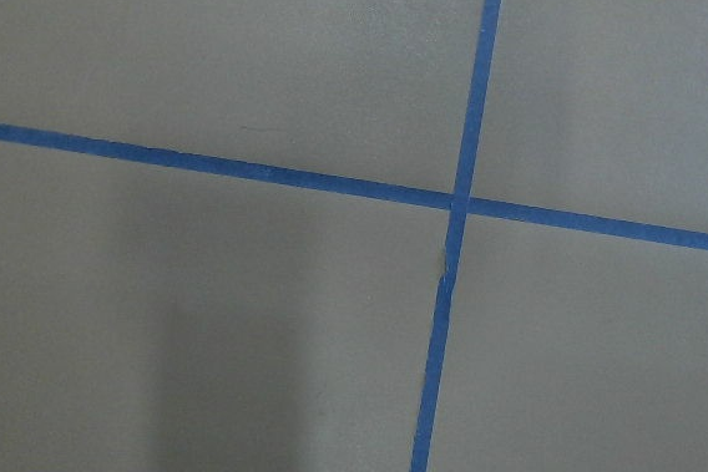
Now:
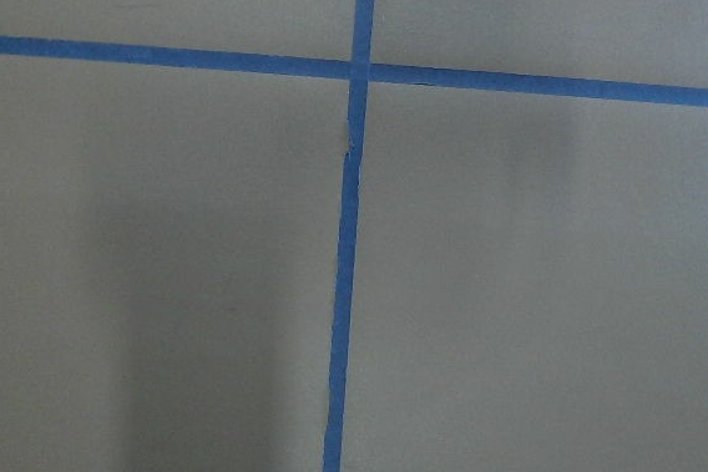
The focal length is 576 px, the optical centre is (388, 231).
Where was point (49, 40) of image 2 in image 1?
[179, 153]
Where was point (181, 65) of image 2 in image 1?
[298, 185]
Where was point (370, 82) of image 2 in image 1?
[469, 214]
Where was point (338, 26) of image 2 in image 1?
[444, 162]
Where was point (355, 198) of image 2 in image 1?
[446, 319]
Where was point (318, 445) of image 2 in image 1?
out of view
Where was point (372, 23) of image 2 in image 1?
[474, 161]
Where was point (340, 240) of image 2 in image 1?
[429, 357]
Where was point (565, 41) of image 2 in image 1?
[647, 191]
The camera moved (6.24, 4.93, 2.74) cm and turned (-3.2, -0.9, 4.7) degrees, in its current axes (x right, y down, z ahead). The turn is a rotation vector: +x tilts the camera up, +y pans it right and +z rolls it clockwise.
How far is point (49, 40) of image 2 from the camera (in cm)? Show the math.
Match in image 1: (179, 153)
Lens distortion: small
With the camera's turn undone = (179, 153) rotated by (3.2, 0.9, -4.7) degrees = (180, 138)
Parallax in x = 180 − 49 = 131 px
Pixels from centre = 180 − 388 = -208 px
Depth = (focal length × move right − pixels from centre × move ahead) ÷ parallax = (576 × 6.24 − (-208) × 2.74) ÷ 131 = (3594.24 − (-569.92)) ÷ 131 = 4164.16 ÷ 131 = 31.8 cm
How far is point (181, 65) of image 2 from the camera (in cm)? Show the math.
Match in image 1: (298, 185)
Lens distortion: small
With the camera's turn undone = (298, 185) rotated by (3.2, 0.9, -4.7) degrees = (302, 160)
Parallax in x = 302 − 181 = 121 px
Pixels from centre = 302 − 388 = -86 px
Depth = (focal length × move right − pixels from centre × move ahead) ÷ parallax = (576 × 6.24 − (-86) × 2.74) ÷ 121 = (3594.24 − (-235.64)) ÷ 121 = 3829.88 ÷ 121 = 31.7 cm
